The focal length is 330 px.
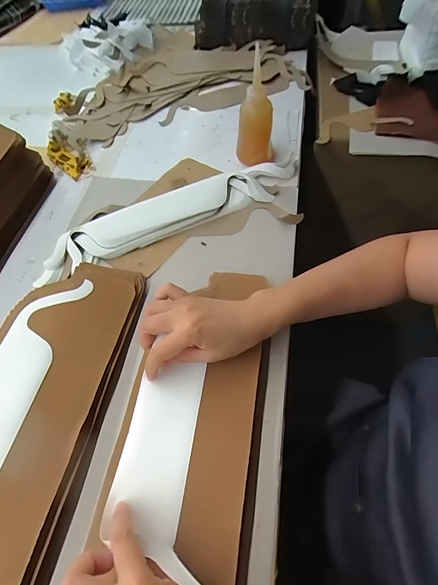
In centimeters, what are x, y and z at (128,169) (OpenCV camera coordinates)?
(-16.2, -22.0, 58.2)

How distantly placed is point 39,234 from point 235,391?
41.2 cm

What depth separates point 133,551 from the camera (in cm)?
24.8

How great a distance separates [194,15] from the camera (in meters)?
0.877

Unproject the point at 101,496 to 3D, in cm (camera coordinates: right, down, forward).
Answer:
(-11.1, 19.2, 30.7)

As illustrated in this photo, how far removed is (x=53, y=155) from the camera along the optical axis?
609 millimetres

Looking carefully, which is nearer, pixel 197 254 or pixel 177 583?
pixel 177 583

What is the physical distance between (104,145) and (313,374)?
1.896ft

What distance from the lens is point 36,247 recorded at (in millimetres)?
517

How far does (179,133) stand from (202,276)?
0.311 m

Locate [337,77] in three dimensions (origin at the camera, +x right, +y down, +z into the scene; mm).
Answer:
(274, -494, 750)

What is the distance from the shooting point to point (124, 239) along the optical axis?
484 millimetres

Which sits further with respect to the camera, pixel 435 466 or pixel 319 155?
pixel 319 155

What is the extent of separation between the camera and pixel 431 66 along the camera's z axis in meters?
0.693

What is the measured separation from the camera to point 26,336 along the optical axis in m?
0.380

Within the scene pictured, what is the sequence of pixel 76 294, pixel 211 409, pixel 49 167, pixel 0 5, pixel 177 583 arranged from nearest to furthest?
pixel 177 583, pixel 211 409, pixel 76 294, pixel 49 167, pixel 0 5

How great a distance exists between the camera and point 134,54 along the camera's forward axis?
722 mm

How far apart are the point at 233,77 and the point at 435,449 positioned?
76.1cm

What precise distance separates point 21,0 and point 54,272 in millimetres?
1081

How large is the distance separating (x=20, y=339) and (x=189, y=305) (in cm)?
20.7

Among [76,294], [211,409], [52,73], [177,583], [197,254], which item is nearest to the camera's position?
[177,583]

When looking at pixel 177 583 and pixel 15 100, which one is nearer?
pixel 177 583

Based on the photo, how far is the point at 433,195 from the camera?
0.693 m
